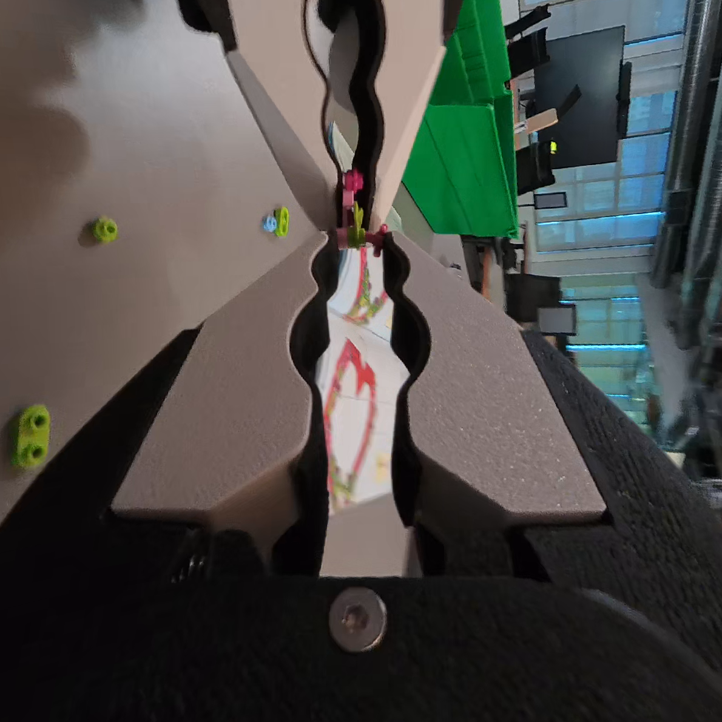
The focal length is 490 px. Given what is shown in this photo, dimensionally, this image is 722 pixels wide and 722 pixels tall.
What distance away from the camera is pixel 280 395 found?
84 mm

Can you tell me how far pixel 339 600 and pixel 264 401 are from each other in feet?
0.113

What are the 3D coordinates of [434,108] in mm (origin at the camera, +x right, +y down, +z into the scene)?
(54, -187, 335)

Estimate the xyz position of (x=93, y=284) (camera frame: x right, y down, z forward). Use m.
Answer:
(-0.084, -0.025, 0.152)

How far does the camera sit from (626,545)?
65 mm

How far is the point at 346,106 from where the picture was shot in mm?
167

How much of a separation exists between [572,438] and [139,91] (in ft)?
0.585

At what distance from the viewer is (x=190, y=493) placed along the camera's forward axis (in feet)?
0.232

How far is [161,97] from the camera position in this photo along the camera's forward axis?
172 millimetres

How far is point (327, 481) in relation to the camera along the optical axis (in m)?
0.316

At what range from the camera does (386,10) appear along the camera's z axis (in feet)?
0.394

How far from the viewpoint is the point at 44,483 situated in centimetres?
7.2

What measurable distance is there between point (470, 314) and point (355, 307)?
0.774 feet

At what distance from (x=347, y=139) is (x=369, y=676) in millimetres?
346

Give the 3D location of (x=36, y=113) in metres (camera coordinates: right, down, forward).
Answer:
(-0.093, -0.071, 0.130)

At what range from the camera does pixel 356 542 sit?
1.215 feet
